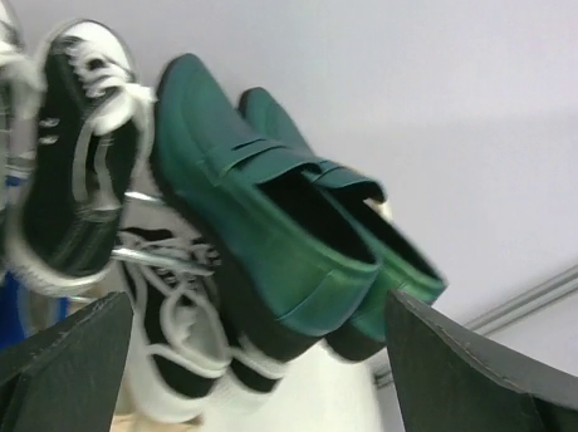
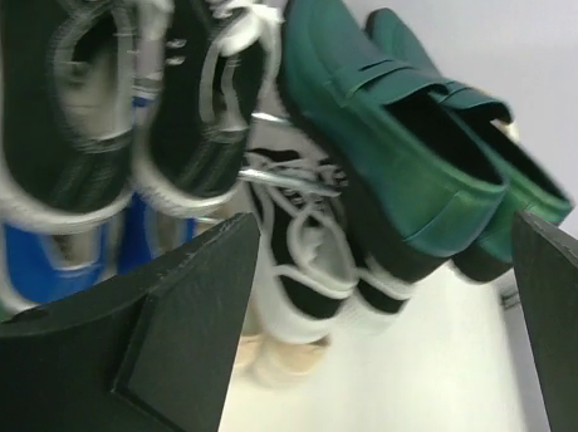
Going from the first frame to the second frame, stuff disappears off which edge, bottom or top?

top

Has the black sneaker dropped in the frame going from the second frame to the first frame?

yes

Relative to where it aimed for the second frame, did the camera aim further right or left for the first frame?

right

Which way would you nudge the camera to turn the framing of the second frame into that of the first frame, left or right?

right

